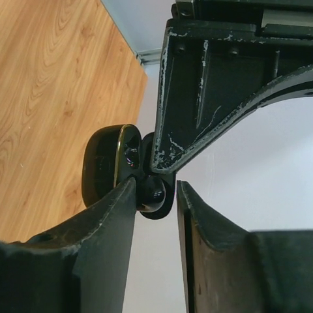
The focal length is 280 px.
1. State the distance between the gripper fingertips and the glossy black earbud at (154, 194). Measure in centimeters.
Around 1.0 centimeters, I'd say.
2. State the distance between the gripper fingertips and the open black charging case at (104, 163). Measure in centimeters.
Around 3.1 centimeters, I'd say.
